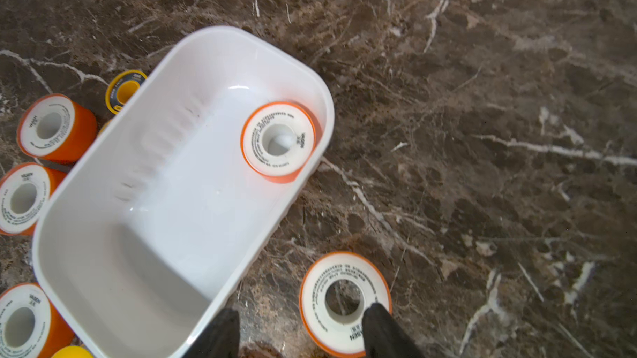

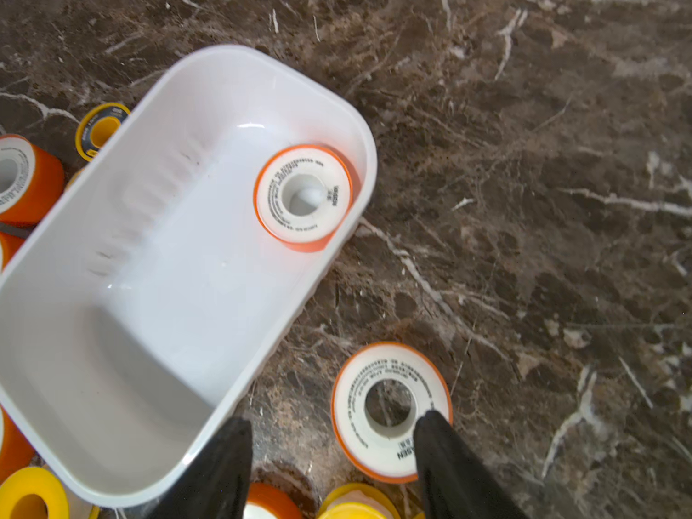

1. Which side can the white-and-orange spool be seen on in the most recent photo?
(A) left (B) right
A
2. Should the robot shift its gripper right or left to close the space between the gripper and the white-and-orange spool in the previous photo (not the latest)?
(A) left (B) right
A
